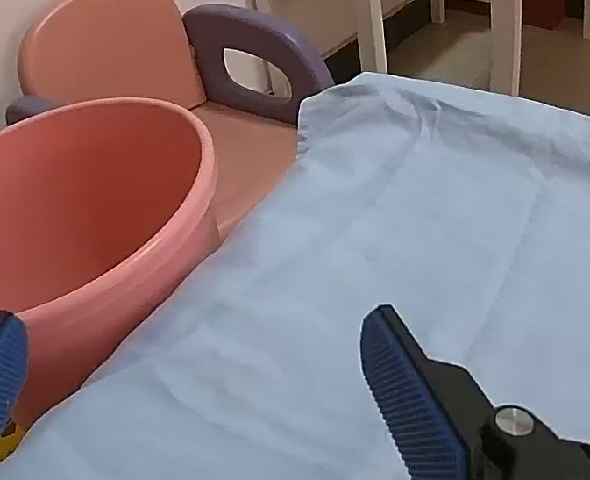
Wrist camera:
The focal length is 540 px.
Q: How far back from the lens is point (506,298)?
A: 0.241 meters
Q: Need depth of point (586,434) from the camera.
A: 0.184 meters
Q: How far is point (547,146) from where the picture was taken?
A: 0.299 meters
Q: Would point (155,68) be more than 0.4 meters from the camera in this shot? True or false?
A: true
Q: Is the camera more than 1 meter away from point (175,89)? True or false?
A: false
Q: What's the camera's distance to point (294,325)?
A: 0.239 meters
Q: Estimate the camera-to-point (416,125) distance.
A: 0.333 meters
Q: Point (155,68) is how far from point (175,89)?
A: 0.055 meters
